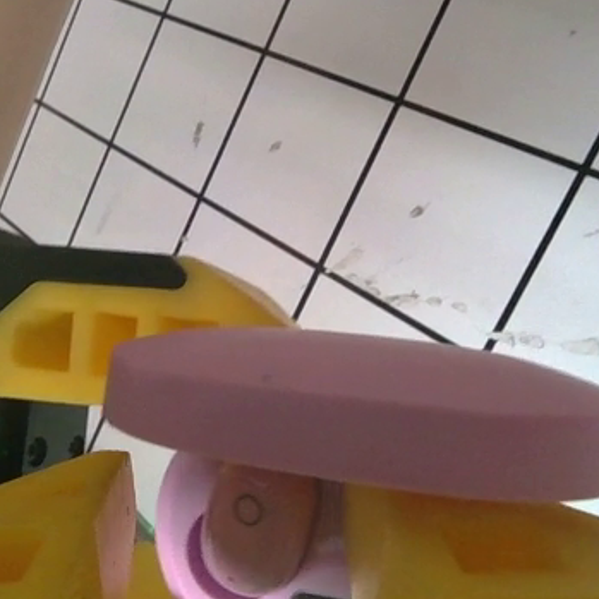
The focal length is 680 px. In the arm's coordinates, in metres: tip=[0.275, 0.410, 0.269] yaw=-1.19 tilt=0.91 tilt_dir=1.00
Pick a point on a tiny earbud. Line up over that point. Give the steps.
Tiny earbud: pixel (263, 512)
Where the gripper would land: (237, 482)
Gap right in the image ≈ 0.005 m
Gap up in the image ≈ -0.003 m
Image right, in the arm's axes = (cos(yaw), sin(yaw)) = (cos(-1.19), sin(-1.19)) = (0.372, -0.928)
Image up, in the arm's axes = (-sin(yaw), cos(yaw)) = (0.928, 0.372)
Move = gap right * image right + gap up * image up = 0.005 * (0.372, -0.928) + (-0.003) * (0.928, 0.372) = (-0.001, -0.006) m
New position = tip + move = (0.275, 0.410) + (-0.001, -0.006) = (0.274, 0.404) m
Length of the move = sqrt((-0.001)^2 + (-0.006)^2) = 0.006 m
Lined up before the move (within 0.02 m)? 0.006 < 0.02, so yes
